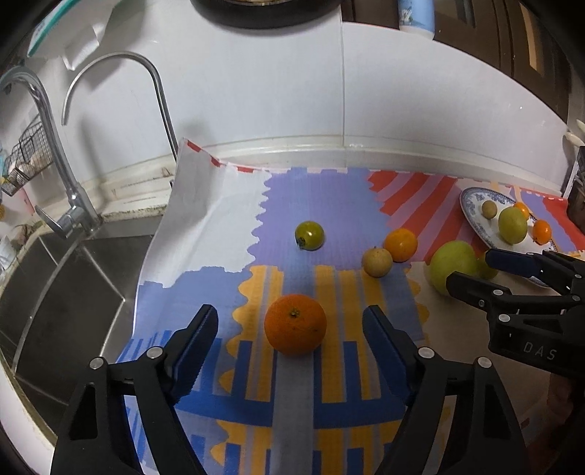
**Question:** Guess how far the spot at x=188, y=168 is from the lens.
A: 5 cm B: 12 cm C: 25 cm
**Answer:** C

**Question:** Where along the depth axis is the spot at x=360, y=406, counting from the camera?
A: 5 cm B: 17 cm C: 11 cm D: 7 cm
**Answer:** C

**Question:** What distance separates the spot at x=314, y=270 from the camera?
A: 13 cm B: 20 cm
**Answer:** B

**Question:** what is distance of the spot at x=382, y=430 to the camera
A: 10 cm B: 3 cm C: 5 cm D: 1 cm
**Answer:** A

